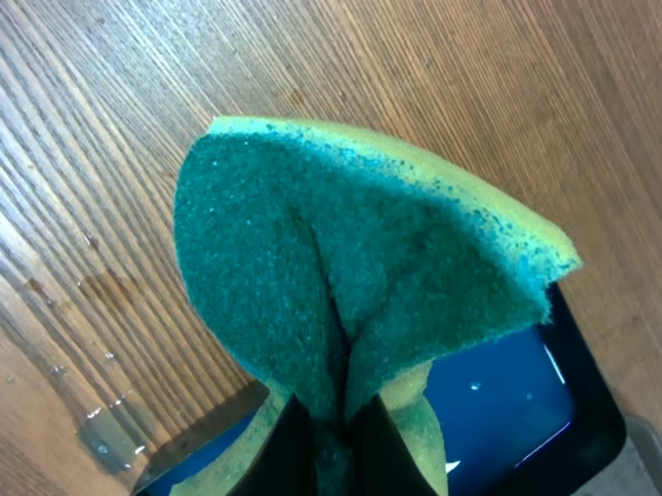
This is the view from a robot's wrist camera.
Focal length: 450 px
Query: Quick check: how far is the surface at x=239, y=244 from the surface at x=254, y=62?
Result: 182 mm
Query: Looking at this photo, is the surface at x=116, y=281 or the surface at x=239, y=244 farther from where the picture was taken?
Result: the surface at x=116, y=281
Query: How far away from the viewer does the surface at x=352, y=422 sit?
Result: 79 mm
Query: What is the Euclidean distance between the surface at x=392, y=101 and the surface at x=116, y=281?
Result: 182 mm
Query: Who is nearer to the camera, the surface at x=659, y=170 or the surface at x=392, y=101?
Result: the surface at x=392, y=101
